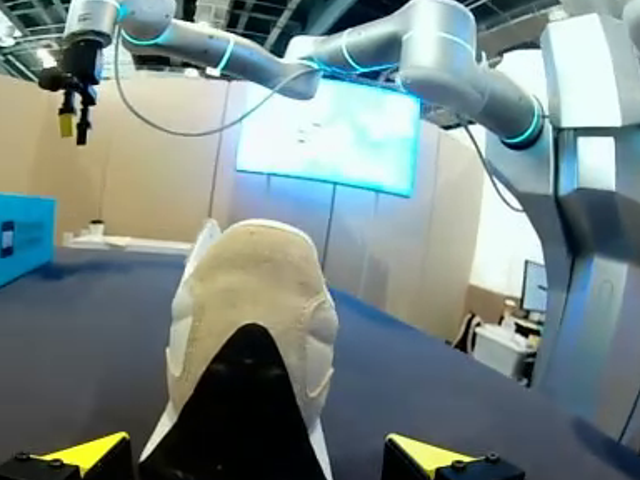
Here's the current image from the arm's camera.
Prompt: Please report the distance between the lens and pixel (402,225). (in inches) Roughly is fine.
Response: 102 in.

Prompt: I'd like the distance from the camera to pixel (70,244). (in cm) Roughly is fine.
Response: 150 cm.

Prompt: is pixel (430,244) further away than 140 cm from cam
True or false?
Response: True.

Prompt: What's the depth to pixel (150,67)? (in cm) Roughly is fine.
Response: 506 cm.

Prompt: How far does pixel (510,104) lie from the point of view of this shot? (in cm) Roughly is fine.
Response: 53 cm.

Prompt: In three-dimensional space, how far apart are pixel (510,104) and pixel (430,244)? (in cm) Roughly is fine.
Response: 230 cm.

